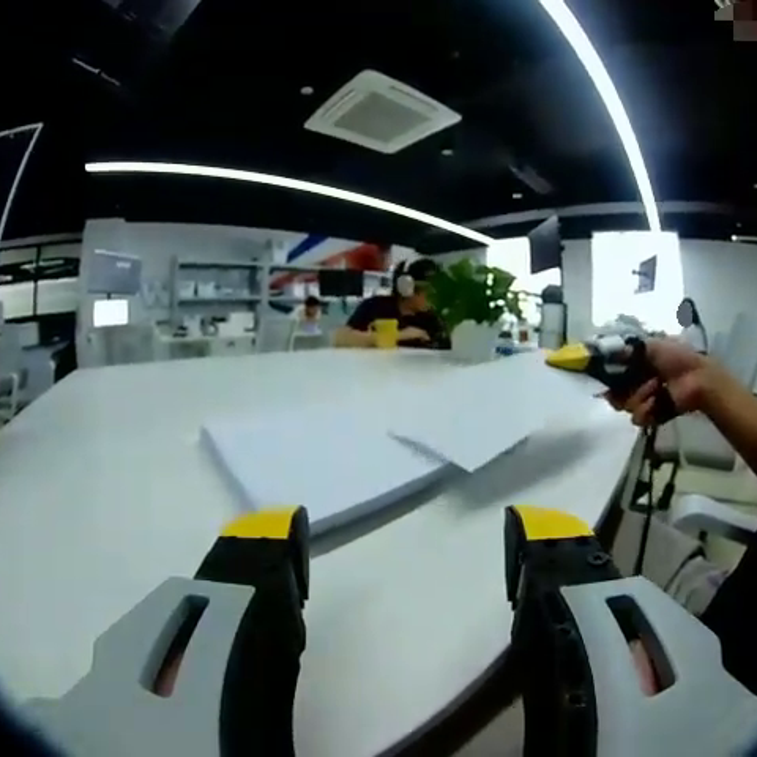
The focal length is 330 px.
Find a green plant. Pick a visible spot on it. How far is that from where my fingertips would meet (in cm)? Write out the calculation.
Where the fingertips would meet: at (395, 497), depth ≈ 12.4 cm
Green plant: at (466, 290), depth ≈ 92.4 cm
Ahead = object depth - fingertip depth = 92.4 - 12.4 = 80.0 cm
Right of the fingertips ≈ 18.6 cm
Down from the fingertips ≈ -27.4 cm
Total distance = sqrt(ahead^2 + right^2 + down^2) = sqrt(80.0^2 + 18.6^2 + (-27.4)^2) = 86.6 cm
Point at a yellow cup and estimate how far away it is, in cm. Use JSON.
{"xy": [384, 330], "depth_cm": 135.6}
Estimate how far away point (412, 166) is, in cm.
354.4
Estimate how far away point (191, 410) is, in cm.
41.0
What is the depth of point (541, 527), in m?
0.09
